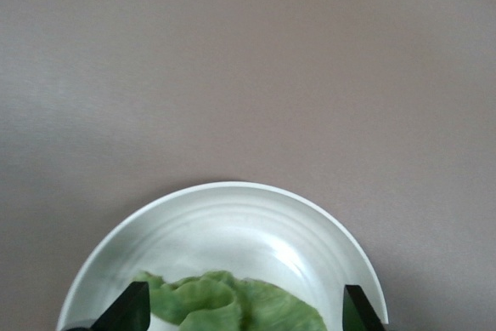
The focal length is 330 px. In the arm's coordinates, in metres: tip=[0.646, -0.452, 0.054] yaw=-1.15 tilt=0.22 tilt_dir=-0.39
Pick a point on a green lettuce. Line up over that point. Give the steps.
Green lettuce: pixel (243, 327)
Going straight down, the gripper lands at: (240, 277)
Error right in the image ≈ 0.001 m
Error up in the image ≈ -0.029 m
Image right, in the arm's axes = (cos(yaw), sin(yaw)) = (cos(-1.15), sin(-1.15)) = (0.408, -0.913)
Image up, in the arm's axes = (-sin(yaw), cos(yaw)) = (0.913, 0.408)
Move = error right * image right + error up * image up = 0.001 * (0.408, -0.913) + (-0.029) * (0.913, 0.408) = (-0.026, -0.013) m
Target = tip + move = (0.646, -0.452) + (-0.026, -0.013) = (0.620, -0.465) m
Distance to move = sqrt((-0.026)^2 + (-0.013)^2) = 0.029 m
Already lined up (within 0.02 m)? 0.029 >= 0.02, so no
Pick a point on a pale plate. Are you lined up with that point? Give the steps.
Pale plate: pixel (254, 231)
Going straight down, the gripper lands at: (240, 277)
Error right in the image ≈ 0.010 m
Error up in the image ≈ 0.030 m
Image right, in the arm's axes = (cos(yaw), sin(yaw)) = (cos(-1.15), sin(-1.15)) = (0.408, -0.913)
Image up, in the arm's axes = (-sin(yaw), cos(yaw)) = (0.913, 0.408)
Move = error right * image right + error up * image up = 0.010 * (0.408, -0.913) + 0.030 * (0.913, 0.408) = (0.031, 0.003) m
Target = tip + move = (0.646, -0.452) + (0.031, 0.003) = (0.677, -0.449) m
Distance to move = sqrt(0.031^2 + 0.003^2) = 0.031 m
Lined up (within 0.02 m)? 0.031 >= 0.02, so no
